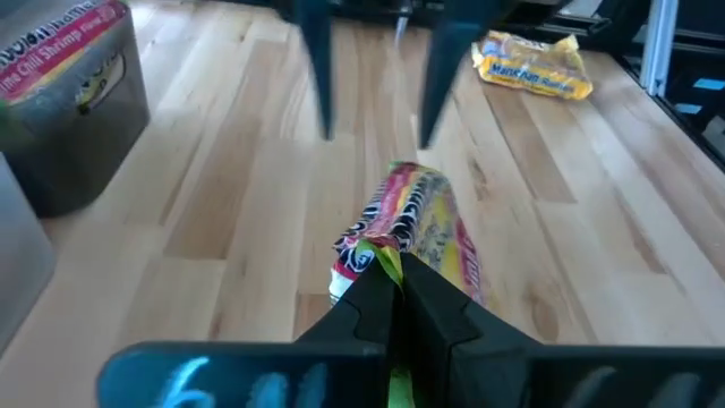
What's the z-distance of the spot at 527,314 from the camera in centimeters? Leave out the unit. 22.9
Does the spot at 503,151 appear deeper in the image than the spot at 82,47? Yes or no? yes
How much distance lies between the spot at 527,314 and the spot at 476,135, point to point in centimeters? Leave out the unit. 18.0
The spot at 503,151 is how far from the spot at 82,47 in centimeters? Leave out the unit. 32.1
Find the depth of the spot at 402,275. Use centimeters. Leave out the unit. 8.9
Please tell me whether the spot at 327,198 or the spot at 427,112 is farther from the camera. spot at 327,198
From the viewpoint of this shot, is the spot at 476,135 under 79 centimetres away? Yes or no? yes
